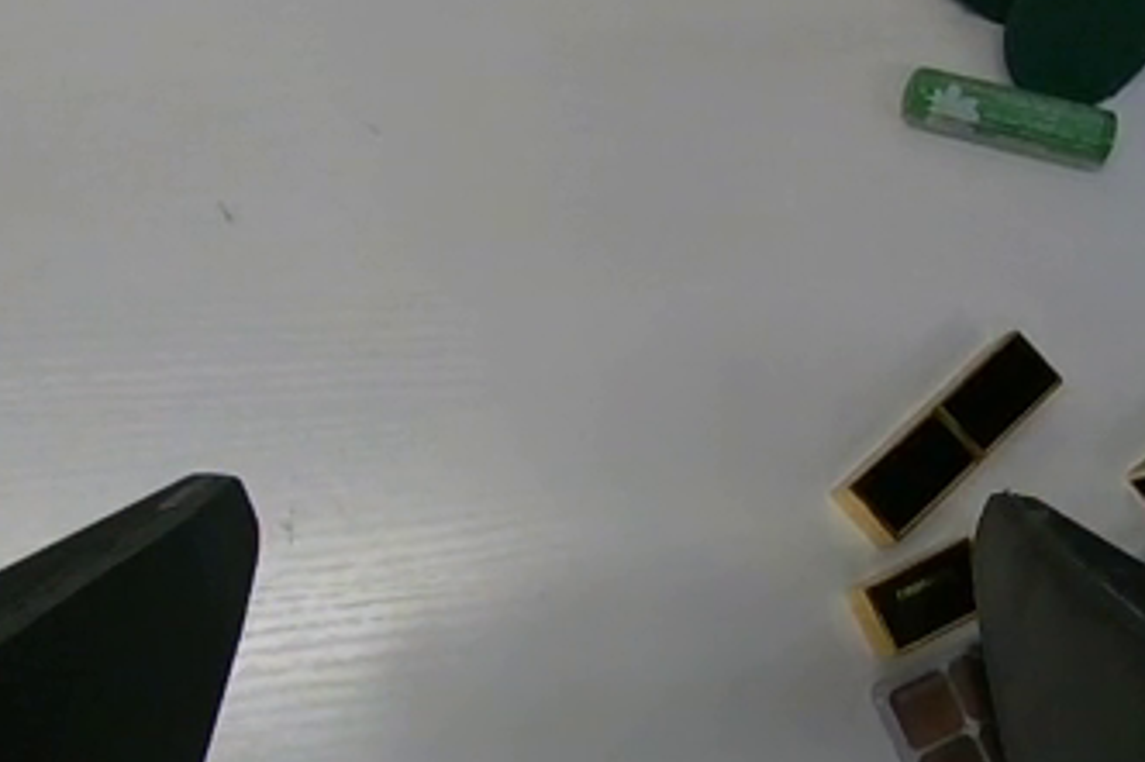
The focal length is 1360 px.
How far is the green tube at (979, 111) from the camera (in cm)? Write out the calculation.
True size ≈ 7.0 cm
Edges: (903, 93), (1115, 144)
Size in the image = √((1115 − 903)² + (144 − 93)²) = 218 px
Depth = focal length × true size ÷ size in the image = 1360 × 7.0 ÷ 218 = 43.7 cm
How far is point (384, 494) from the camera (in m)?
0.404
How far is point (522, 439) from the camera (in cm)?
41.2
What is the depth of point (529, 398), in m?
0.415
